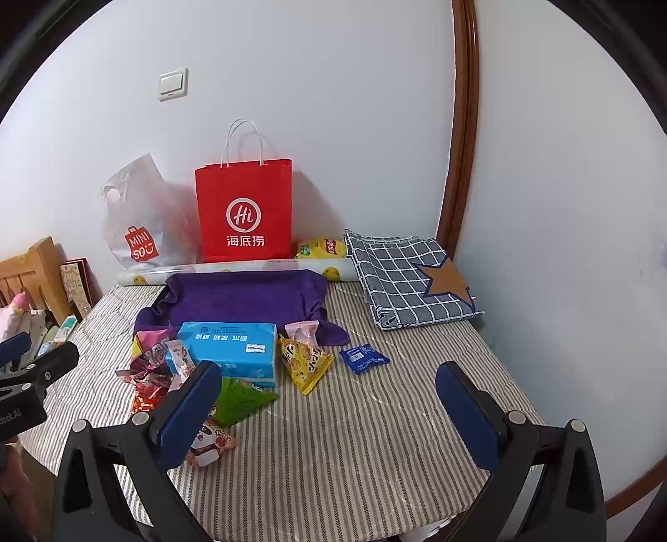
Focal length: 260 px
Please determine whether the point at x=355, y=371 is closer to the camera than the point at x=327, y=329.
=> Yes
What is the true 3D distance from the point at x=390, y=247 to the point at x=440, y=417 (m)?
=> 0.462
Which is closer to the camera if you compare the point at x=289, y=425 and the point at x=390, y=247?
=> point at x=289, y=425
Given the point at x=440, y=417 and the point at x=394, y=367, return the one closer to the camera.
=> point at x=440, y=417
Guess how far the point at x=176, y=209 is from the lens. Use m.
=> 0.549
